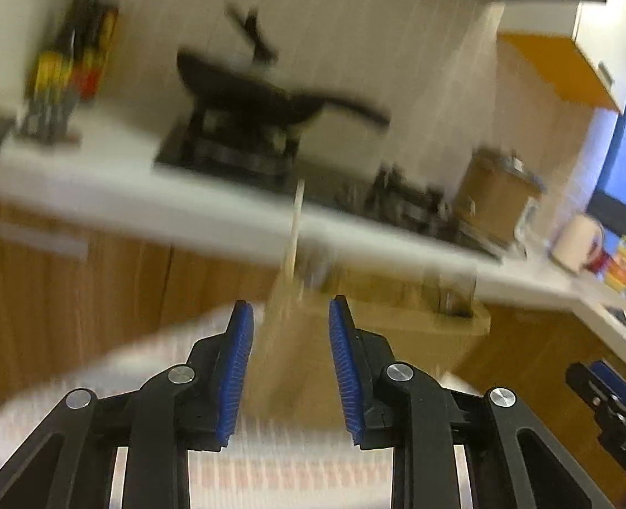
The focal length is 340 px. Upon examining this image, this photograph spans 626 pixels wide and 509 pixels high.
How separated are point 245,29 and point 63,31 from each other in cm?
35.3

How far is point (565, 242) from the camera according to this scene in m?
1.127

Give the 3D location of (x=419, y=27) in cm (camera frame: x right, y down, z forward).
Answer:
(34.0, -68.6, 85.1)

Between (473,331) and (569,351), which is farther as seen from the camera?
(569,351)

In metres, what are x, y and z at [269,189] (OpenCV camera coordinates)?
(-0.065, -0.097, 0.505)

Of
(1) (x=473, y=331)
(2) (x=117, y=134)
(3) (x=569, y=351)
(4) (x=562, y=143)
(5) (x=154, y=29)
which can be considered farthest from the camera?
(4) (x=562, y=143)

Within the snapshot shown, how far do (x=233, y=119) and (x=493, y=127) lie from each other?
3.362 feet

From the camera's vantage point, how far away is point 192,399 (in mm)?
74

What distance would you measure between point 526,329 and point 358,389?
2.982 feet

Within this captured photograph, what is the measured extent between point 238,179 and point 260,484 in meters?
0.402

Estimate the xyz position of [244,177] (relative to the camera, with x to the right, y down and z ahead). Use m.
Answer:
(-0.105, -0.117, 0.508)

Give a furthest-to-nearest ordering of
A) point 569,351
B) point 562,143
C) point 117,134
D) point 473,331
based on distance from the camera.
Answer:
point 562,143 → point 569,351 → point 117,134 → point 473,331

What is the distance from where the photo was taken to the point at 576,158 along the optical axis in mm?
1106

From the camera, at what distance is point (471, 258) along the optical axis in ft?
2.028

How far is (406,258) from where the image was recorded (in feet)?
1.563

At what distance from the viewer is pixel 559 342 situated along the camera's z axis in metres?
0.819

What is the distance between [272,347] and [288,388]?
0.157ft

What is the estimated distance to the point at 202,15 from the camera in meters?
0.687

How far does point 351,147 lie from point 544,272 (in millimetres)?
702

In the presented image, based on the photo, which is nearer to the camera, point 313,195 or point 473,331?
point 473,331

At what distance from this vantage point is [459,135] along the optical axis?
3.556 feet

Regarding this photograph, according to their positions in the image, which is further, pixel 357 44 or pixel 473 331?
pixel 357 44

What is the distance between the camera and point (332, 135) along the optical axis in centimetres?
96.1
